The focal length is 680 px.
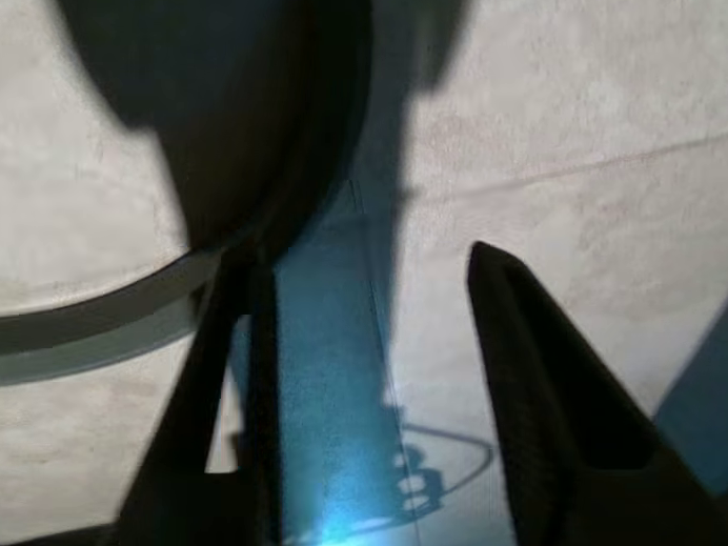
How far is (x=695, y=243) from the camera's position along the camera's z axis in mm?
302

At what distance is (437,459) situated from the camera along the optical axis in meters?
0.476

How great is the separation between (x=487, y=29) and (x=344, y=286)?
0.400ft

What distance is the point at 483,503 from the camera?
1.982ft

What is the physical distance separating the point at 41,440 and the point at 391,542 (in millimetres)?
409

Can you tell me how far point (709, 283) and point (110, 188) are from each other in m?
0.277

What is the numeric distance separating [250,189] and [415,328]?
0.126 metres

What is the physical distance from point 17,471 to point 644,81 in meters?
0.363

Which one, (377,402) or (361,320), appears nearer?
(361,320)

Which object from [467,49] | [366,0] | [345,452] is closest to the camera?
[366,0]

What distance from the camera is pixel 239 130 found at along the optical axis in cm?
20.0

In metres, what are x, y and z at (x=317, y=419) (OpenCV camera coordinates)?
(-0.028, 0.083, 0.382)

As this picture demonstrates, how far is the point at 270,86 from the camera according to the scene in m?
0.189

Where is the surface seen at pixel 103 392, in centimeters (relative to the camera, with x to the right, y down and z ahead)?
(-12.4, 5.7, 31.3)

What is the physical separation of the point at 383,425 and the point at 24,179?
0.869ft

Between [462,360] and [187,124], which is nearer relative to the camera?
[187,124]

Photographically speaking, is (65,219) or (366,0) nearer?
(366,0)

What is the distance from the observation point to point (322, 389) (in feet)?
1.154

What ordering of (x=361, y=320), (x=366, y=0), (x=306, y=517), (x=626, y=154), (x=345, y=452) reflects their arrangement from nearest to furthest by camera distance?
(x=366, y=0), (x=626, y=154), (x=361, y=320), (x=345, y=452), (x=306, y=517)

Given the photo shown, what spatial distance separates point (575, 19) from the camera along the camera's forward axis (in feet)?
0.623

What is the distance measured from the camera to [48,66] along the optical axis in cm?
16.9

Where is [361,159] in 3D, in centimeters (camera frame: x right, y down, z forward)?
(-0.2, -3.6, 21.8)

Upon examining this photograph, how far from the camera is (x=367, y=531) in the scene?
0.609m
